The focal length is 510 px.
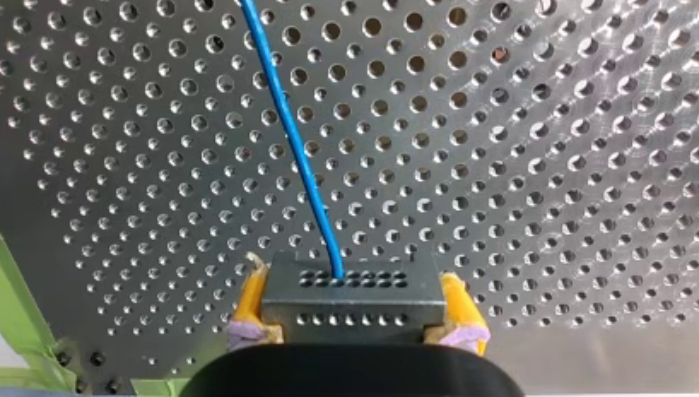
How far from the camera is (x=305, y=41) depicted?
0.26m

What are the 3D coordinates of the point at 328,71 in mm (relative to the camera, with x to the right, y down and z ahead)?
(-10, -65, 265)

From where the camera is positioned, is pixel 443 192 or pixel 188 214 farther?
pixel 188 214

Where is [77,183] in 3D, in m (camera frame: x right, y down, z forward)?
(-0.165, -0.009, 0.314)

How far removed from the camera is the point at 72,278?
35.2 cm

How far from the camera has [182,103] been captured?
28.1 centimetres

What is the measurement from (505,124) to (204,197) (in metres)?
0.18

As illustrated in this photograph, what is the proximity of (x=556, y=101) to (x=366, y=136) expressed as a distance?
97mm

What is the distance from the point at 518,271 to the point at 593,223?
5.1 centimetres

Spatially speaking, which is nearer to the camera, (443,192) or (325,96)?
(325,96)

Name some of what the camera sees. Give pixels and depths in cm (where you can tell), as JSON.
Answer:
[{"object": "perforated table", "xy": [537, 165], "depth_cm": 28.3}, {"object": "blue cable", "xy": [294, 139]}, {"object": "dark grey connector", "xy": [351, 290]}]

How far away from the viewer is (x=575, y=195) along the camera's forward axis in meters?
0.29

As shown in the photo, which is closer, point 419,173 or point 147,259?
point 419,173

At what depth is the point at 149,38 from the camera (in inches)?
10.47

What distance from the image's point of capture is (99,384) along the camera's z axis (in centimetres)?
40.2

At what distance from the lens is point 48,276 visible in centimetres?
35.4

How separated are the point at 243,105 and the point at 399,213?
106mm

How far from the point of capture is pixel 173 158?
300 mm
